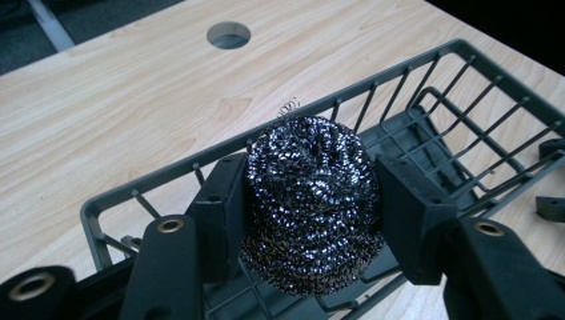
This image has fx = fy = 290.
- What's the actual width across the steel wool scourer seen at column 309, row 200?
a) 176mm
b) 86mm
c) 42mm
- c
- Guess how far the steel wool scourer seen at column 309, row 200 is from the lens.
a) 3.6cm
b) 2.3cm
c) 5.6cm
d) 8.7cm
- d
